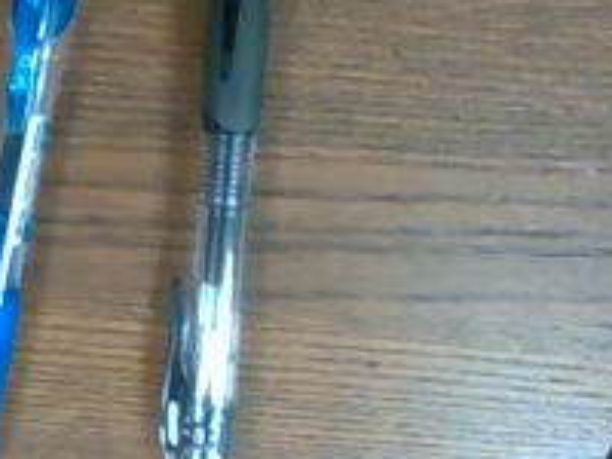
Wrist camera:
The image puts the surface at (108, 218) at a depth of 191 mm.
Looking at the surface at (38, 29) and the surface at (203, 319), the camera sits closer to the surface at (38, 29).
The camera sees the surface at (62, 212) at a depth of 189 mm.
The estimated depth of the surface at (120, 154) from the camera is 188 mm.
